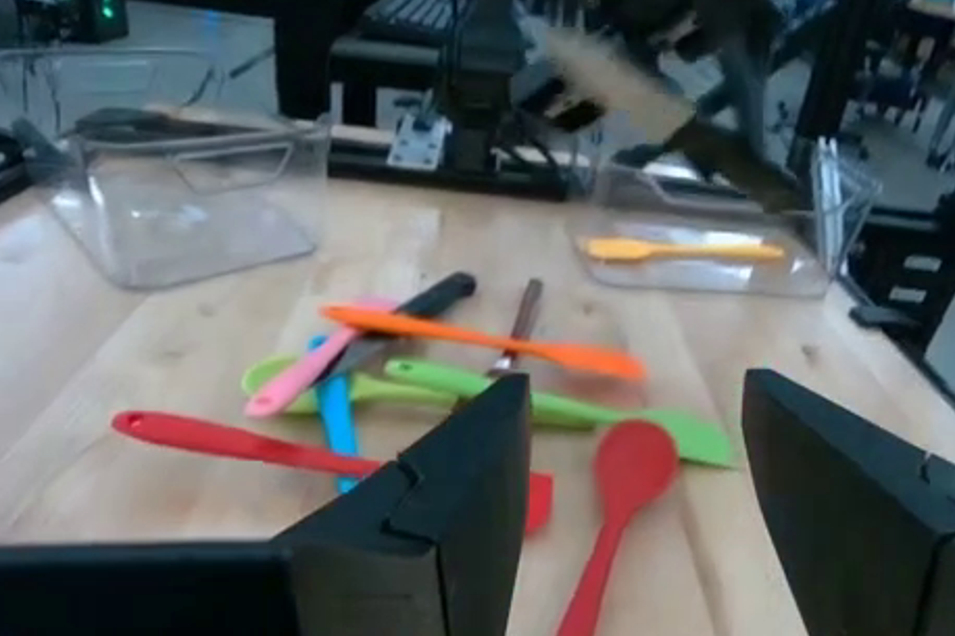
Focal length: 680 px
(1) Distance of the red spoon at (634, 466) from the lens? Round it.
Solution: 35 cm, roughly.
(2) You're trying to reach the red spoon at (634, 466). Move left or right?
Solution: I'd say right.
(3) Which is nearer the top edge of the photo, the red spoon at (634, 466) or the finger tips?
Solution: The finger tips are closer to the top edge than the red spoon at (634, 466).
